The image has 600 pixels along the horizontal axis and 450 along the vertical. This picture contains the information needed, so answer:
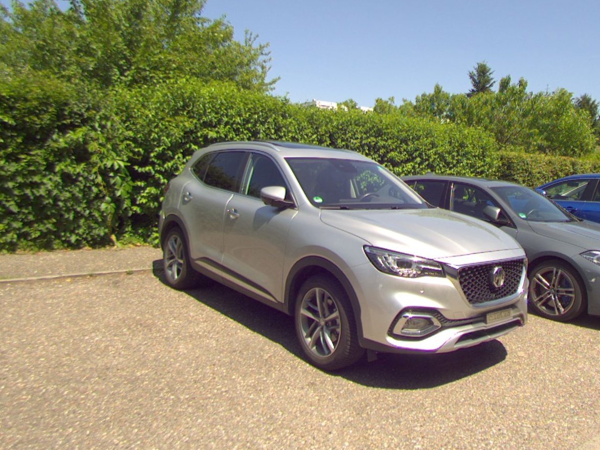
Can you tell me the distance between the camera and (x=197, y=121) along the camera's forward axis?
815cm

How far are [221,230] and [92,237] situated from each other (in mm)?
3547

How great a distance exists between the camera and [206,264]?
17.7 feet

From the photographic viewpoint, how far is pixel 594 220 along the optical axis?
628 cm

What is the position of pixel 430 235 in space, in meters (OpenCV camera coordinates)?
(0.93, 0.08, 3.56)

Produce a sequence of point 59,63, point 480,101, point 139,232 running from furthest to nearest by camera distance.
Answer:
point 480,101, point 59,63, point 139,232

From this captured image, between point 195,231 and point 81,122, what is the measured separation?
10.6ft

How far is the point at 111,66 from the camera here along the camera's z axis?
9755mm

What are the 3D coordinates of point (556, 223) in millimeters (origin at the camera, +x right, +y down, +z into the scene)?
(2920, -4, 5551)

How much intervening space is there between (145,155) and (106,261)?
196cm

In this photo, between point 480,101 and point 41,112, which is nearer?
point 41,112

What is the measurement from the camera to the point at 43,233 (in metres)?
7.60

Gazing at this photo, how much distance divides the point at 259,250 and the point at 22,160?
4365mm

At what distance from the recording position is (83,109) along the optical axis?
7501 mm

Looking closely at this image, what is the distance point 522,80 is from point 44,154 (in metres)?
14.2

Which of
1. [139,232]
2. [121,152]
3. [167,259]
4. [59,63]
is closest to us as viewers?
[167,259]

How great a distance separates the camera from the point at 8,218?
729cm

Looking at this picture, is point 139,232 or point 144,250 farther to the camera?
point 139,232

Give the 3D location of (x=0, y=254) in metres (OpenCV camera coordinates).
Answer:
(-3.78, 0.34, 7.10)

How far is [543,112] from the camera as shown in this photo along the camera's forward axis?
15.2 m

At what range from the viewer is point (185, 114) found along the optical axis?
843 cm

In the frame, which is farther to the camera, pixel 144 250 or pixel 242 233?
pixel 144 250

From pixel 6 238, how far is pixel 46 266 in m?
1.19
